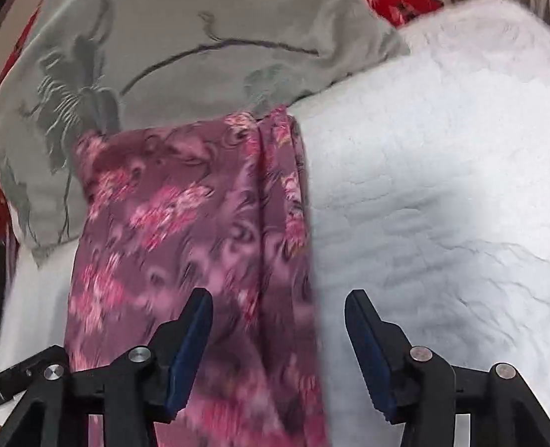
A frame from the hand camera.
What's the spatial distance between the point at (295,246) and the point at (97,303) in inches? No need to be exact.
6
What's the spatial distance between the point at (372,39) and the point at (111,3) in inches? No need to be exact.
10
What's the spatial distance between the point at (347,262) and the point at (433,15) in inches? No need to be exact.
12
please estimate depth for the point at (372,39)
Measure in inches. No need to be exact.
9
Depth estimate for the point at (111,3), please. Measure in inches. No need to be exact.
8
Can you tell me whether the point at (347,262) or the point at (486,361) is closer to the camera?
point at (486,361)
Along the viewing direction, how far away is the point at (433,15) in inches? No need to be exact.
10
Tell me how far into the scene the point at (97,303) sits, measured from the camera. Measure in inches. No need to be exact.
8
